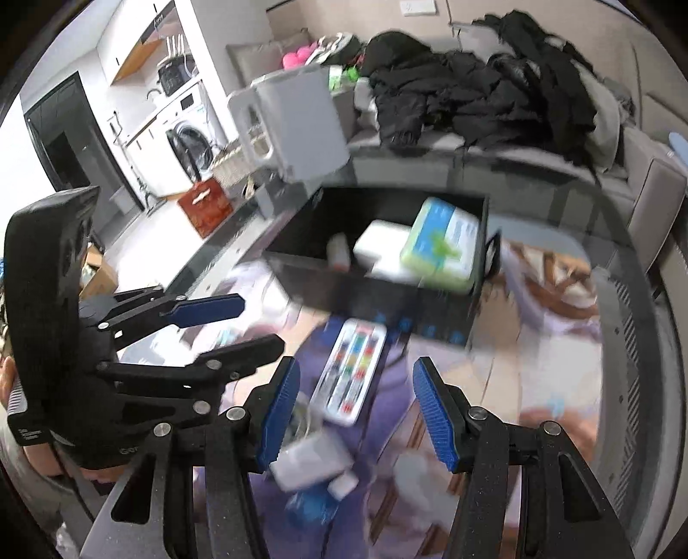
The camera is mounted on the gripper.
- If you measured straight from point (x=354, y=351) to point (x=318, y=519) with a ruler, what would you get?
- About 13.9 centimeters.
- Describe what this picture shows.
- Black gripper arms with blue pads reach over a glass table holding a white remote with colourful buttons, a black open box and a pale grey jug, with a sofa piled with dark clothes and a washing machine in the background.
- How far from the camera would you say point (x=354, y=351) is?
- About 21.2 centimeters.
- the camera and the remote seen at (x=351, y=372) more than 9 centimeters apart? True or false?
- True.
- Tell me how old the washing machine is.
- I can't tell the washing machine's age from this photo.
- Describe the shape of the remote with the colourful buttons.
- It is a flat, elongated rectangle with rounded corners.
